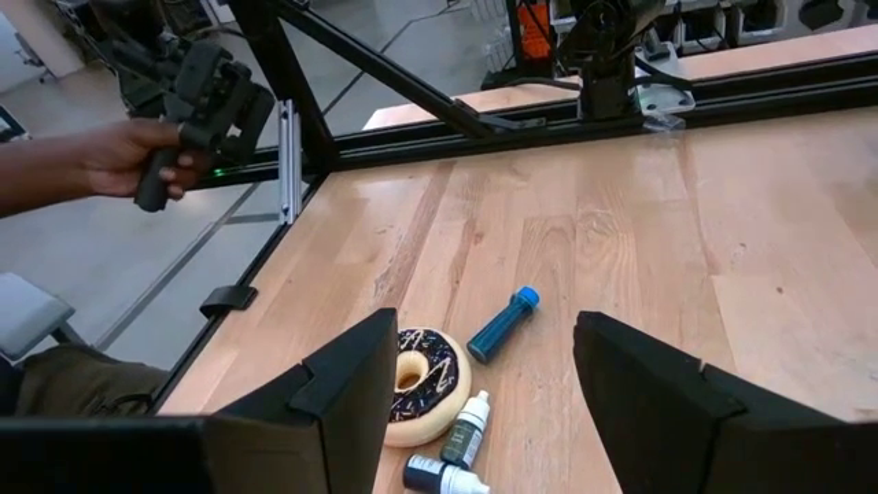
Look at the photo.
how far is the blue tube @ column 504, row 323 away from the gripper tips
a) 21 centimetres b) 41 centimetres c) 10 centimetres d) 5 centimetres
a
